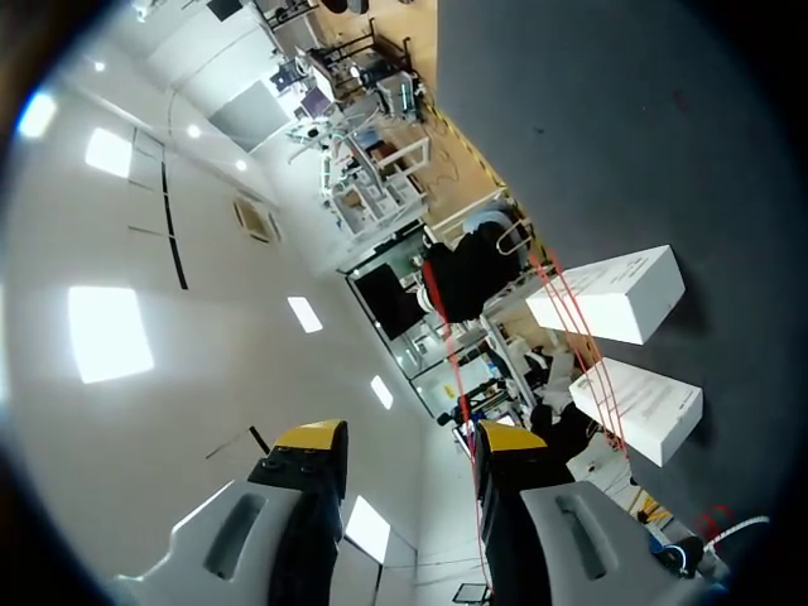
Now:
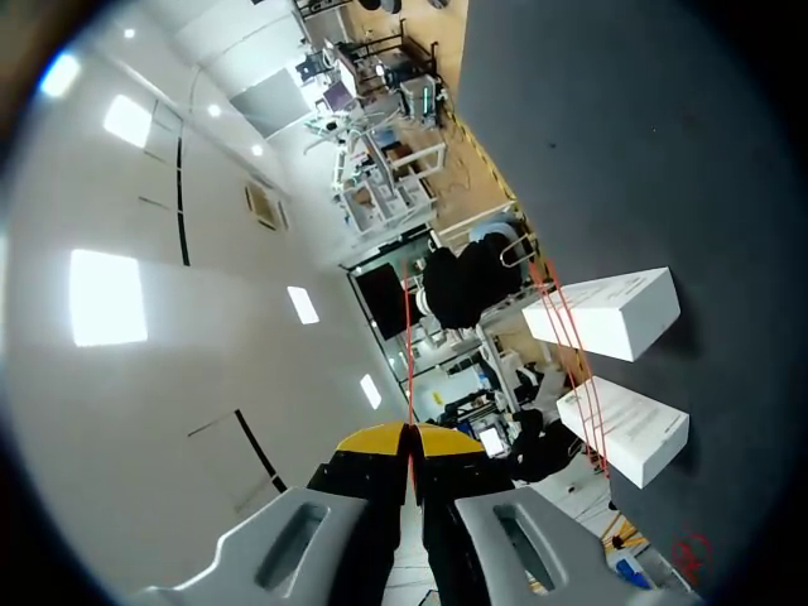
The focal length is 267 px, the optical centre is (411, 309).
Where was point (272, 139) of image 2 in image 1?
[255, 152]
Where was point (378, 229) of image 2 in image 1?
[371, 230]
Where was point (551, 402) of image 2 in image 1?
[562, 385]
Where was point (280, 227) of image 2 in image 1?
[273, 239]
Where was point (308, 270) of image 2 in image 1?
[306, 279]
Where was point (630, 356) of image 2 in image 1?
[640, 340]
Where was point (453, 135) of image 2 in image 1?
[436, 128]
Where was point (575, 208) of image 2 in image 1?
[569, 193]
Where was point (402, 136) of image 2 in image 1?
[384, 135]
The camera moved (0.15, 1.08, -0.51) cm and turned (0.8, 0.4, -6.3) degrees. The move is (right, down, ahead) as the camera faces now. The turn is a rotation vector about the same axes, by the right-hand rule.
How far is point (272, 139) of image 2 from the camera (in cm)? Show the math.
Same point in image 1: (255, 152)
Lens distortion: too large to triangulate
Depth by eye ≈ 457.4 cm
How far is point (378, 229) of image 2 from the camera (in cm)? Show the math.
Same point in image 1: (371, 230)
Lens distortion: small
Without the rotation = (371, 230) rotated by (-0.8, -0.4, 6.3) degrees = (378, 230)
Shift in y = 230 - 229 = 1 px, too small to triangulate
Depth by eye ≈ 451.2 cm
